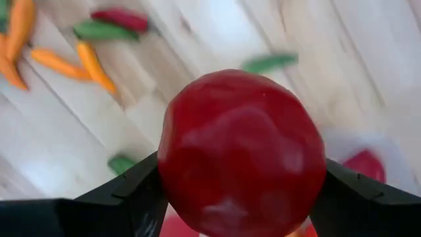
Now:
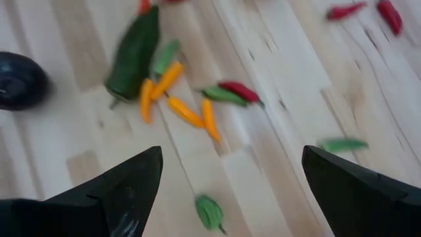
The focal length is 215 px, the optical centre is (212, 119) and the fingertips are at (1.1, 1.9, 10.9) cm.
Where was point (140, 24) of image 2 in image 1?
out of view
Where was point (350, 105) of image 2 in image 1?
[276, 5]
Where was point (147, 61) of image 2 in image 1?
out of view
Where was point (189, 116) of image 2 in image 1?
[67, 69]
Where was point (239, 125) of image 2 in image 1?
[135, 65]
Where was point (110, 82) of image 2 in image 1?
out of view
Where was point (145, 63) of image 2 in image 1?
out of view
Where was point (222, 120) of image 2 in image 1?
[112, 64]
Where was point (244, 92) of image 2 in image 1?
[127, 20]
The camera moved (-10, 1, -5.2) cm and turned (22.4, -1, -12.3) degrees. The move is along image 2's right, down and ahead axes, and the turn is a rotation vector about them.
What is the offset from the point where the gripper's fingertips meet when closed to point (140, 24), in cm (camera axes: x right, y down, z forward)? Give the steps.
In image 1: out of view, so can't triangulate
Depth ≈ 26.4 cm
Right of the camera ≈ -9.0 cm
Down from the camera ≈ -11.8 cm
Offset = (right, down, depth) − fingertips = (-9.0, -11.8, 26.4) − (1.1, 1.9, 10.9) = (-10.1, -13.7, 15.5) cm
Between the fingers? no
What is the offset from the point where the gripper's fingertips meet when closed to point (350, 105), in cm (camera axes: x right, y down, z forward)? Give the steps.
In image 1: (276, 5)
Lens distortion: small
With the camera's turn undone = (276, 5) rotated by (-22.4, 1, 12.3) degrees = (285, 112)
Shift in x = 285 − 350 = -65 px
Pixels from centre = 285 − 212 = 73 px
Depth = (focal length × move right − pixels from centre × move ahead) / shift = (215 × (-10) − 73 × (-5.2)) / (-65) = (-2150 − (-379.6)) / (-65) = -1770.4 / (-65) = 27.2 cm
Right of the camera ≈ 17.7 cm
Down from the camera ≈ -1.9 cm
Offset = (right, down, depth) − fingertips = (17.7, -1.9, 27.2) − (1.1, 1.9, 10.9) = (16.6, -3.8, 16.3) cm
Between the fingers? no
